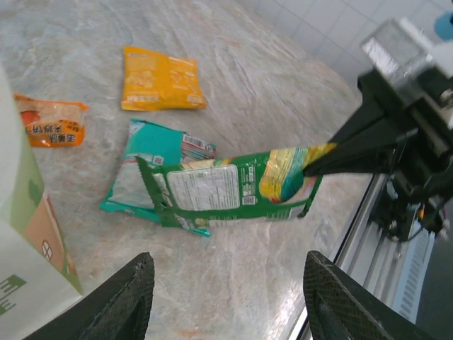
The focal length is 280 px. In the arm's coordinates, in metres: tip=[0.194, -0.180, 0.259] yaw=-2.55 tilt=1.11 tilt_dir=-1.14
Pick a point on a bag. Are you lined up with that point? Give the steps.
Bag: pixel (39, 285)
Where the gripper would land if it went straight down: (154, 331)
Error right in the image ≈ -0.095 m
Error up in the image ≈ 0.019 m
Image right, in the arm's axes = (cos(yaw), sin(yaw)) = (cos(-2.55), sin(-2.55)) = (-0.830, -0.558)
Image up, in the arm's axes = (-sin(yaw), cos(yaw)) = (0.558, -0.830)
Move = error right * image right + error up * image up = -0.095 * (-0.830, -0.558) + 0.019 * (0.558, -0.830) = (0.089, 0.037) m
Target = tip + move = (0.194, -0.180) + (0.089, 0.037) = (0.283, -0.143) m
Length of the move = sqrt(0.089^2 + 0.037^2) = 0.096 m
Lined up (within 0.02 m)? 0.096 >= 0.02, so no
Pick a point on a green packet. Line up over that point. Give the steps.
Green packet: pixel (200, 195)
Where the gripper would land if it went straight down: (154, 331)
Error right in the image ≈ 0.014 m
Error up in the image ≈ 0.094 m
Image right, in the arm's axes = (cos(yaw), sin(yaw)) = (cos(-2.55), sin(-2.55)) = (-0.830, -0.558)
Image up, in the arm's axes = (-sin(yaw), cos(yaw)) = (0.558, -0.830)
Move = error right * image right + error up * image up = 0.014 * (-0.830, -0.558) + 0.094 * (0.558, -0.830) = (0.041, -0.086) m
Target = tip + move = (0.194, -0.180) + (0.041, -0.086) = (0.235, -0.266) m
Length of the move = sqrt(0.041^2 + (-0.086)^2) = 0.095 m
Lined up before moving (within 0.02 m)? 0.095 >= 0.02, so no
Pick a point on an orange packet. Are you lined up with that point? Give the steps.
Orange packet: pixel (161, 81)
Where the gripper would land if it went straight down: (154, 331)
Error right in the image ≈ -0.042 m, ignoring height (the point only appears right of the landing spot because of the viewpoint)
Error up in the image ≈ 0.351 m
Image right, in the arm's axes = (cos(yaw), sin(yaw)) = (cos(-2.55), sin(-2.55)) = (-0.830, -0.558)
Image up, in the arm's axes = (-sin(yaw), cos(yaw)) = (0.558, -0.830)
Move = error right * image right + error up * image up = -0.042 * (-0.830, -0.558) + 0.351 * (0.558, -0.830) = (0.231, -0.268) m
Target = tip + move = (0.194, -0.180) + (0.231, -0.268) = (0.425, -0.448) m
Length of the move = sqrt(0.231^2 + (-0.268)^2) = 0.354 m
Lined up (within 0.02 m)? 0.354 >= 0.02, so no
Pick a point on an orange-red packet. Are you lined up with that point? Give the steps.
Orange-red packet: pixel (52, 123)
Where the gripper would land if it went straight down: (154, 331)
Error right in the image ≈ -0.166 m
Error up in the image ≈ 0.230 m
Image right, in the arm's axes = (cos(yaw), sin(yaw)) = (cos(-2.55), sin(-2.55)) = (-0.830, -0.558)
Image up, in the arm's axes = (-sin(yaw), cos(yaw)) = (0.558, -0.830)
Move = error right * image right + error up * image up = -0.166 * (-0.830, -0.558) + 0.230 * (0.558, -0.830) = (0.266, -0.098) m
Target = tip + move = (0.194, -0.180) + (0.266, -0.098) = (0.460, -0.278) m
Length of the move = sqrt(0.266^2 + (-0.098)^2) = 0.283 m
Lined up (within 0.02 m)? 0.283 >= 0.02, so no
